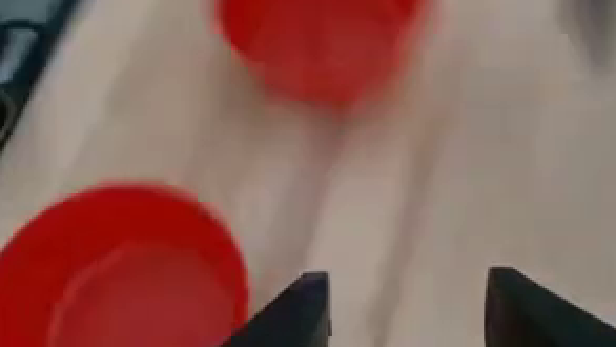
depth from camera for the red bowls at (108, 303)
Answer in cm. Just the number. 33.1
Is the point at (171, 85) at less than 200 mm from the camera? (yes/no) No.
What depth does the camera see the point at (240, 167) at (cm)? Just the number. 36.4
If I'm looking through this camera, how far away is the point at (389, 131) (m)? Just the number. 0.368
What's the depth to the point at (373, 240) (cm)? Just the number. 33.9
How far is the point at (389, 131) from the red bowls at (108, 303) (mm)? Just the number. 169
